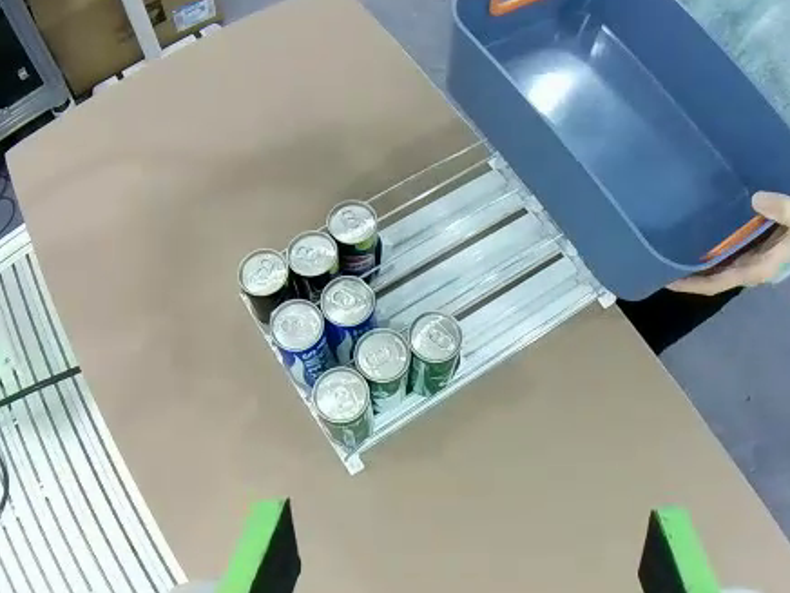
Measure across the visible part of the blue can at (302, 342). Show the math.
Actual size: about 4.4 cm
Endpoints: (281, 353), (323, 332)
Size in the image = sqrt((323 - 281)^2 + (353 - 332)^2) = 47 px
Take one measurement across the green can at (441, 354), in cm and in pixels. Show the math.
Actual size: about 4.3 cm
Endpoints: (412, 354), (459, 354)
Size in the image = 459 - 412 = 47 px
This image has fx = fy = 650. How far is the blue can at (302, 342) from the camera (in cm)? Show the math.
Depth = focal length * actual size / size in the image = 650 * 4.4 / 47 = 60.9 cm
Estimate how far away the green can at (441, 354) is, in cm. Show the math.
Depth = focal length * actual size / size in the image = 650 * 4.3 / 47 = 59.5 cm
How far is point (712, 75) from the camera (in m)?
0.523
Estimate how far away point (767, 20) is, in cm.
52.4
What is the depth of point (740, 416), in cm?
174.5
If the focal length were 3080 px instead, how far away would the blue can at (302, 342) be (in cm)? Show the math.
Depth = focal length * actual size / size in the image = 3080 * 4.4 / 47 = 288.3 cm
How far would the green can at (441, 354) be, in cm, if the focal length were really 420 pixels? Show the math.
Depth = focal length * actual size / size in the image = 420 * 4.3 / 47 = 38.4 cm
